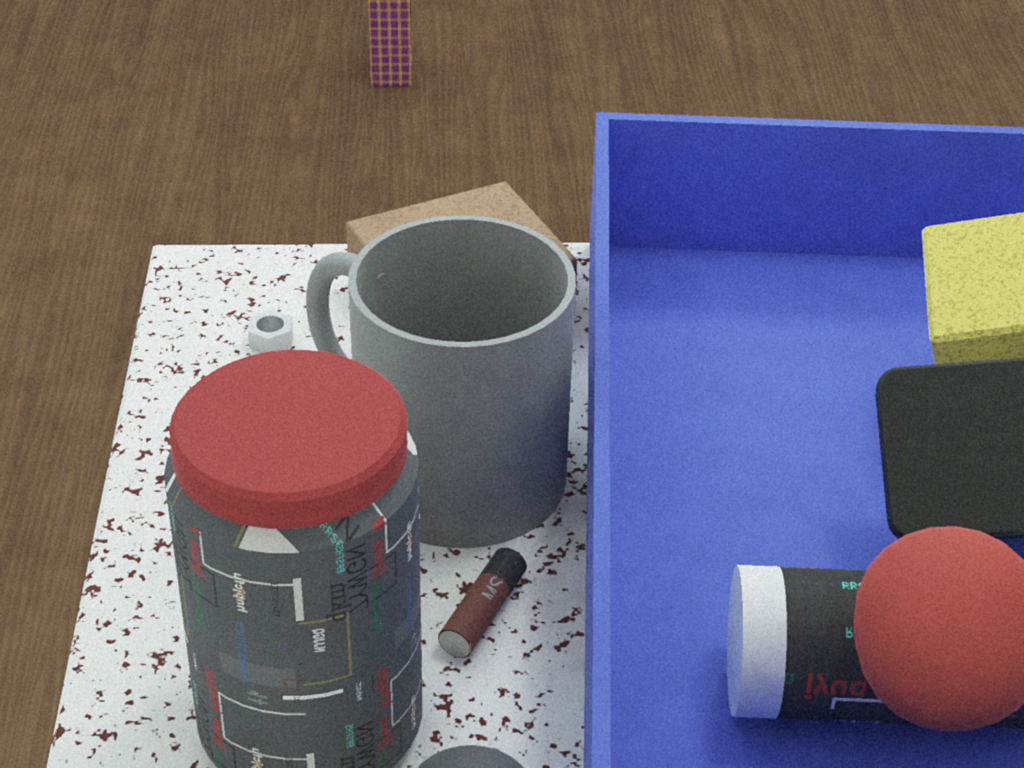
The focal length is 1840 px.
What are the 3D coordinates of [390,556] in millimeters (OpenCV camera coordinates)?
(-39, 55, 586)

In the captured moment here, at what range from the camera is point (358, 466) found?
0.56m

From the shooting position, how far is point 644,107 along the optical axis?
2.23 meters

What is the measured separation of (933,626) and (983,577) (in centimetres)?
2.3

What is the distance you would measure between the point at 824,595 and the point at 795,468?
0.463 ft

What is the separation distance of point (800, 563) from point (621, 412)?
0.12m

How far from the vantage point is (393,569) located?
1.939ft

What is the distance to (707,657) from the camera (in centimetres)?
69.5

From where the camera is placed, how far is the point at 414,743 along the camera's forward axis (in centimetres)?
66.3

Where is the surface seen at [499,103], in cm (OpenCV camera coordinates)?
(-1.5, -34.0, 223.7)

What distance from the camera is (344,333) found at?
2.803 feet

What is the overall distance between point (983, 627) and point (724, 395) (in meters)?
0.26

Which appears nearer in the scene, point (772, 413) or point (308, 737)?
point (308, 737)

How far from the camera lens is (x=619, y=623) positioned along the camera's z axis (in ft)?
2.32

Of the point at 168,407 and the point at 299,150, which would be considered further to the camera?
the point at 299,150

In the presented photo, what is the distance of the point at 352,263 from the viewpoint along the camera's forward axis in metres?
0.72

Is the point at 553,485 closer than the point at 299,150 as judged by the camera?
Yes
